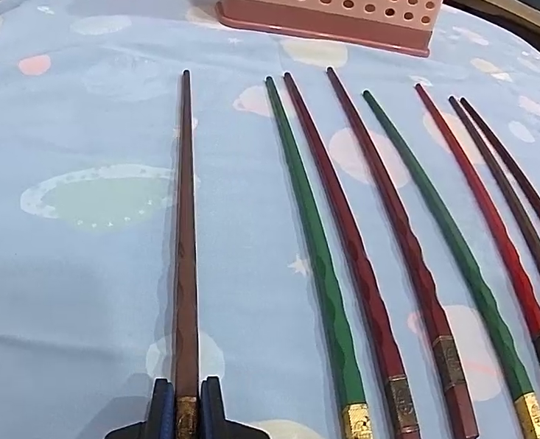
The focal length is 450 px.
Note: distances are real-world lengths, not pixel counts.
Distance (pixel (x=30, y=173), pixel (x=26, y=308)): 72 millimetres.
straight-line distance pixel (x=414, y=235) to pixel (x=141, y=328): 122 millimetres.
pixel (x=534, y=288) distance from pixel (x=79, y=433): 204 millimetres.
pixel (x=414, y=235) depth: 194 millimetres.
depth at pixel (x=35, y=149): 191 millimetres.
